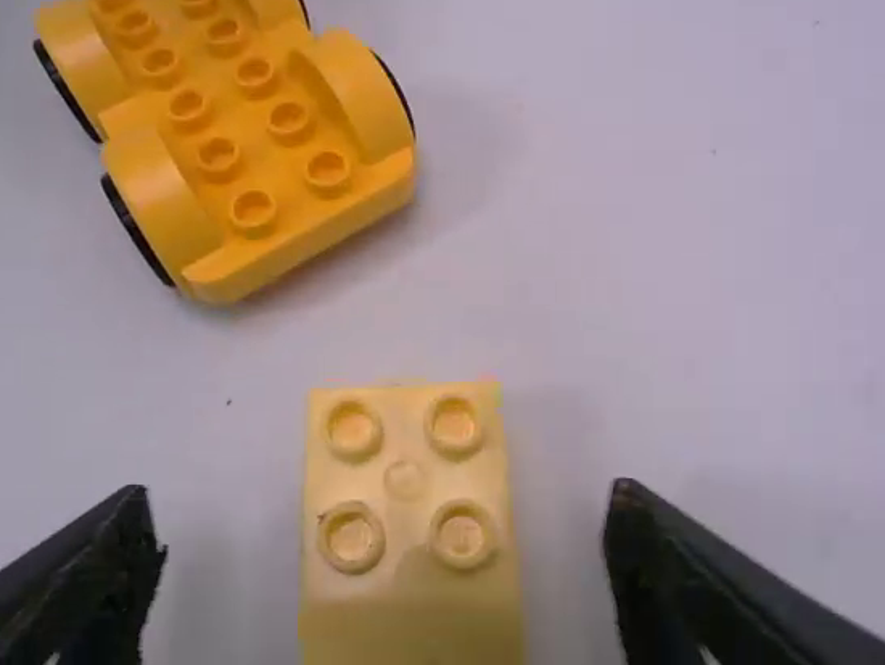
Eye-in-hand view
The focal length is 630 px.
Query: Let me know the depth of the brick at (x=411, y=522).
Result: About 9.1 centimetres.
Query: In the left-right direction, how far is the brick at (x=411, y=522) from the fingers?
Result: It comes to 0.4 centimetres right.
